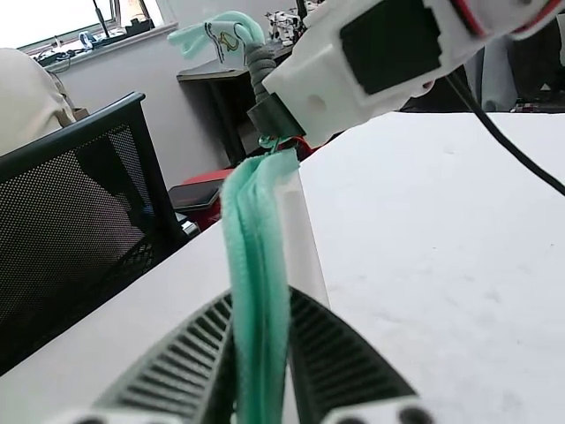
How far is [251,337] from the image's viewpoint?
0.352ft

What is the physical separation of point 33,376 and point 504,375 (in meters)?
0.46

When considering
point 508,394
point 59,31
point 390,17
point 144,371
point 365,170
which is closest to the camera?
point 144,371

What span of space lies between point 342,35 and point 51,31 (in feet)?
7.63

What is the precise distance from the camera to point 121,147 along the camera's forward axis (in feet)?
2.04

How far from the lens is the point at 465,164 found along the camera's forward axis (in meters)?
0.50

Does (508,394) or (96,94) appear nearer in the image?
(508,394)

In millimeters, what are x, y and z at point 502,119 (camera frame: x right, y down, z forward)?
(313, -134, 569)

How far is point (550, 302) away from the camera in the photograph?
1.013 ft

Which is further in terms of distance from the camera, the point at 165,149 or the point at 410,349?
the point at 165,149

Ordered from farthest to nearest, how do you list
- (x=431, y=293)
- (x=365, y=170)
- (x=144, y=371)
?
1. (x=365, y=170)
2. (x=431, y=293)
3. (x=144, y=371)

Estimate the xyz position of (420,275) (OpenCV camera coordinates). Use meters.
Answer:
(0.129, 0.057, 0.375)

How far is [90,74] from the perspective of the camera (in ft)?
6.71

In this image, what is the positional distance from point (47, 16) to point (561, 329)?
239.2 centimetres

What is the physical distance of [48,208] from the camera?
1.844 feet

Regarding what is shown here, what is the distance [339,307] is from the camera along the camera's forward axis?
0.37 meters

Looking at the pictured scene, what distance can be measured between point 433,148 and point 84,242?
54.4cm

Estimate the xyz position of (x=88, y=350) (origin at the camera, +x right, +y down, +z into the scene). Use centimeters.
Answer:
(-21.4, 15.0, 44.1)

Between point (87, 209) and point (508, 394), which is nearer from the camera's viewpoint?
point (508, 394)

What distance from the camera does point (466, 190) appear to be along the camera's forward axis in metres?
0.46

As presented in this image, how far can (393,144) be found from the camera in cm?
61.1

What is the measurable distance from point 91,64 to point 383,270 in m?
2.12

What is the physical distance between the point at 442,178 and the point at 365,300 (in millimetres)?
211
